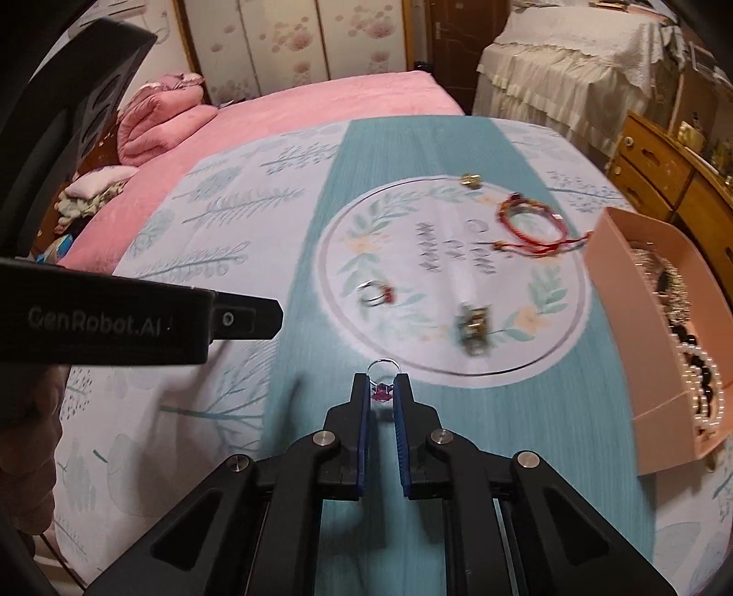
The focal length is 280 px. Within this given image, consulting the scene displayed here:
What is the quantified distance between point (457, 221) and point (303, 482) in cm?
20.2

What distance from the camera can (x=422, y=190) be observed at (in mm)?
232

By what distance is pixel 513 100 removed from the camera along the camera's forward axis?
105.7cm

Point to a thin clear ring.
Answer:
(373, 293)

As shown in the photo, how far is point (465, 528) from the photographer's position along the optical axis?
1.77 inches

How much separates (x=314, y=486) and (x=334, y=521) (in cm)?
6.6

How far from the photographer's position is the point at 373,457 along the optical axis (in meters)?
0.120

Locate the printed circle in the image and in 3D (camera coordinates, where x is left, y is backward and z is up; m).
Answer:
(454,275), at (-0.048, -0.175, 0.026)

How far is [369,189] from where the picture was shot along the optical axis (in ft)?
0.790

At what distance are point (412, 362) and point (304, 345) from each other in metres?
0.062

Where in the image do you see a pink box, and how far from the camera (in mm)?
(609, 275), 140 mm

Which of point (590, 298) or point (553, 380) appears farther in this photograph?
point (590, 298)

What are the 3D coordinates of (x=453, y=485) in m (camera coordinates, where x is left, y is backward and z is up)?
(-0.019, -0.059, -0.042)

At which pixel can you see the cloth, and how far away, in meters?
(220, 239), 0.227 meters

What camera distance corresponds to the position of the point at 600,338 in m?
0.139

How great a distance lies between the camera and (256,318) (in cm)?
11.1

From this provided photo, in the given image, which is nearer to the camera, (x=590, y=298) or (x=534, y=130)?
(x=590, y=298)

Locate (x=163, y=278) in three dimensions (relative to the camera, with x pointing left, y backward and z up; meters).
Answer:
(0.206, -0.209, 0.036)

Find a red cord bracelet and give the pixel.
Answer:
[532, 225]

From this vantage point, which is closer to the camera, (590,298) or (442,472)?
(442,472)

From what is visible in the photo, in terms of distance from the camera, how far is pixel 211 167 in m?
0.357

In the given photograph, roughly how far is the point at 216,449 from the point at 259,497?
0.088 meters
